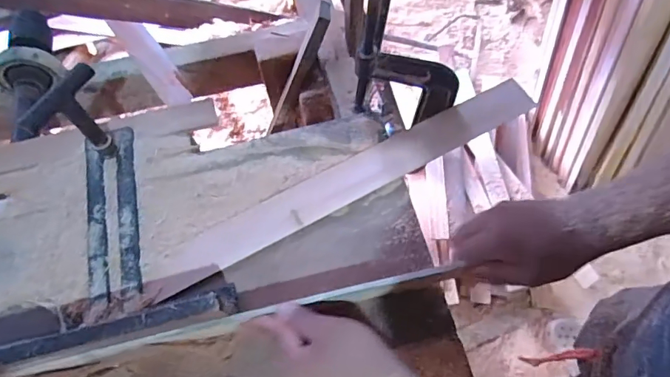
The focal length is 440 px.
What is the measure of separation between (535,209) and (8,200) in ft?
2.069

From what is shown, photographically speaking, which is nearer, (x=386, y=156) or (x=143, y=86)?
(x=386, y=156)

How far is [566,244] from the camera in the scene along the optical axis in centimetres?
41.1

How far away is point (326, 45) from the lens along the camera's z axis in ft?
2.455

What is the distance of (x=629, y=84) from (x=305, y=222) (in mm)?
1149

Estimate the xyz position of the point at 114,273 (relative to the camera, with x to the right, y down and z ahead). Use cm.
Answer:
(-25.6, 10.0, 51.6)

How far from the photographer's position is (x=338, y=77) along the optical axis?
0.692 meters

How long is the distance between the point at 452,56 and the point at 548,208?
1.361m

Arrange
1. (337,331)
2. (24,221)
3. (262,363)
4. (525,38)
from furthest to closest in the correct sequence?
(525,38) → (24,221) → (262,363) → (337,331)

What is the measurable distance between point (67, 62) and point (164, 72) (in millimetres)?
1061

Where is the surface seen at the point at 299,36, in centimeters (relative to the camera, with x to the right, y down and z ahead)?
(-5.9, -25.6, 74.7)

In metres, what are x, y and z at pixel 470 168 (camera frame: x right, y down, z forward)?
(0.426, -0.062, 1.391)

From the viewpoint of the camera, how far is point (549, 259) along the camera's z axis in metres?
0.422

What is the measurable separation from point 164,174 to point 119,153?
7.3 cm

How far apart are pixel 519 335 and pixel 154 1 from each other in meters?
1.231

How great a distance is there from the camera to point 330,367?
392 millimetres

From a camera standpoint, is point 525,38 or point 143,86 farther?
point 525,38

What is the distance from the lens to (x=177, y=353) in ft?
1.588

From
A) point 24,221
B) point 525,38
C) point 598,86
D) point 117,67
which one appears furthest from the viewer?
point 525,38

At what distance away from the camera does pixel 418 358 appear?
0.470 m

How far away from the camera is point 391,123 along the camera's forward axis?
4.253 ft

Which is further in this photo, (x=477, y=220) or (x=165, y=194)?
(x=165, y=194)

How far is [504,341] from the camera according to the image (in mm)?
1260
